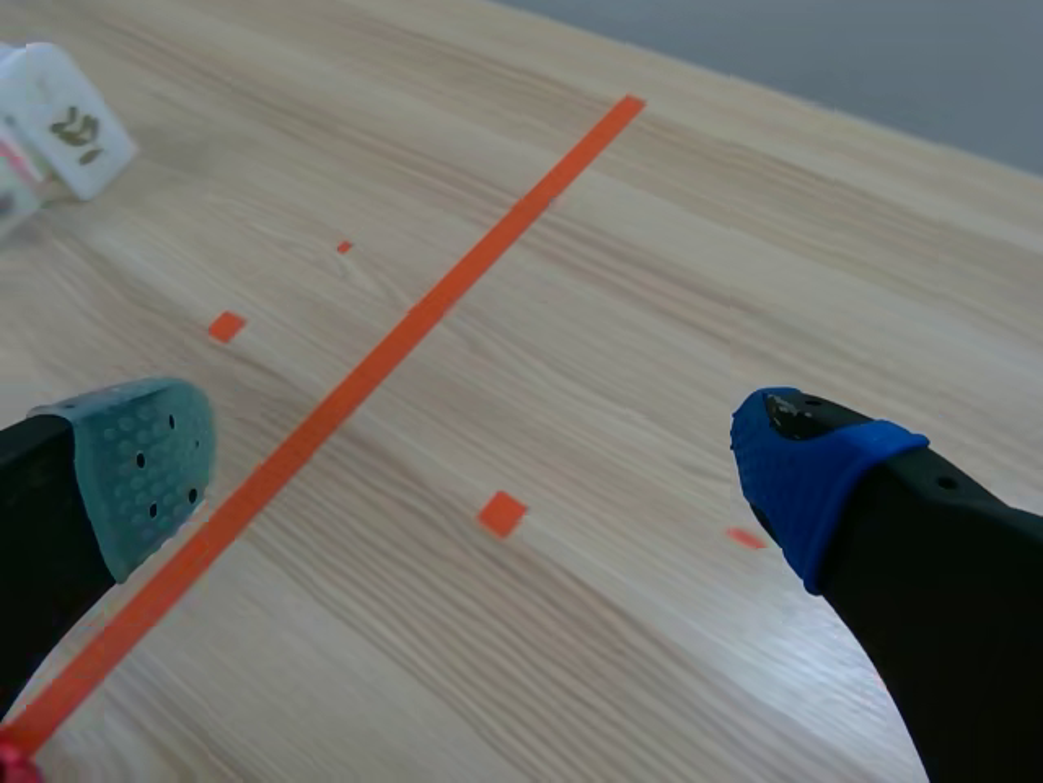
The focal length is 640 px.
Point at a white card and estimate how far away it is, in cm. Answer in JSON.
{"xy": [52, 106], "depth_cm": 43.2}
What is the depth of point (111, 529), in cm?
8.7
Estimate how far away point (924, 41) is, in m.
0.536
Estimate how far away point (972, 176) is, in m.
0.430
